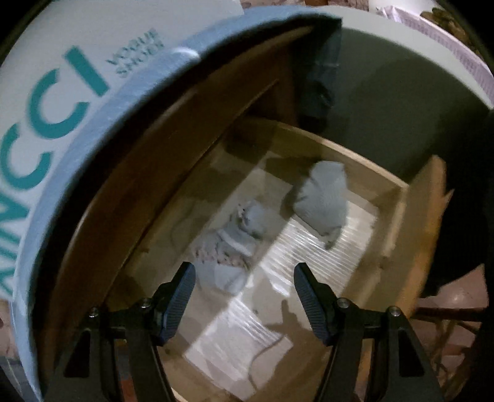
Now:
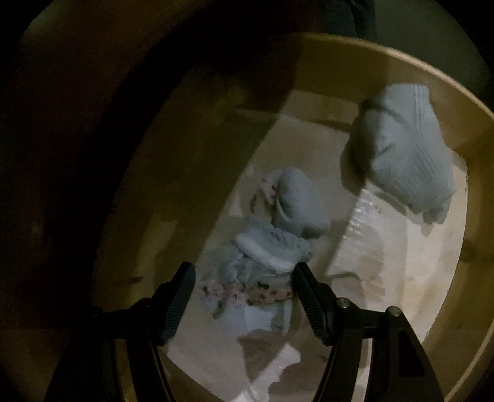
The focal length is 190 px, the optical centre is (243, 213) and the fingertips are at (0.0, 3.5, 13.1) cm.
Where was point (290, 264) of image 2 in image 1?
[242, 247]
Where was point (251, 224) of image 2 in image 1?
[227, 226]
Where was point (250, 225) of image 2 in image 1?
[227, 226]
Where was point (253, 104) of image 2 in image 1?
[243, 157]
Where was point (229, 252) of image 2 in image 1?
[212, 237]
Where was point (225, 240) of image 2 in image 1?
[210, 231]
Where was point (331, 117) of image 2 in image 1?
[286, 174]
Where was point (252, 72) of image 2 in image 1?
[247, 135]
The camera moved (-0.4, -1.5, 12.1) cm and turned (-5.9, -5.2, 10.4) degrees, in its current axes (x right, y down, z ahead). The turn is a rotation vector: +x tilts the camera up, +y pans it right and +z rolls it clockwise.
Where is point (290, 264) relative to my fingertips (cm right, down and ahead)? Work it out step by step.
Match in image 1: (242, 247)
Lens distortion: small
Corrected for the turn = (242, 247) rotated by (5.9, 5.2, -10.4) degrees = (263, 225)
Disparity in y = 225 - 264 = -39 px
Pixels from centre = 225 - 213 = 12 px
Depth = (focal length · move down - pixels from centre · move ahead) / disparity = (190 · (-1.5) - 12 · 12.1) / (-39) = (-285 - 145.2) / (-39) = -430.2 / (-39) = 11.0 cm
Right of the camera ≈ 2.9 cm
Down from the camera ≈ 3.1 cm
From the fingertips = (right, down, depth) - fingertips = (2.9, 3.1, 11.0) - (0.0, 3.5, 13.1) = (2.9, -0.4, -2.1) cm
Between the fingers? maybe
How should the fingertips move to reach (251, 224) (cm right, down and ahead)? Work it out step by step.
Match in image 1: (227, 226)
Lens distortion: small
Corrected for the turn = (227, 226) rotated by (5.9, 5.2, -10.4) degrees = (245, 208)
Disparity in y = 208 - 224 = -16 px
Pixels from centre = 208 - 213 = -5 px
Depth = (focal length · move down - pixels from centre · move ahead) / disparity = (190 · (-1.5) - (-5) · 12.1) / (-16) = (-285 - (-60.5)) / (-16) = -224.5 / (-16) = 14.0 cm
Right of the camera = (x - centre x) · depth / focal length = (251 - 243) · 14.0 / 190 = 0.6 cm
Down from the camera = (y - centre y) · depth / focal length = (224 - 213) · 14.0 / 190 = 0.8 cm
From the fingertips = (right, down, depth) - fingertips = (0.6, 0.8, 14.0) - (0.0, 3.5, 13.1) = (0.6, -2.7, 0.9) cm
Between the fingers? no
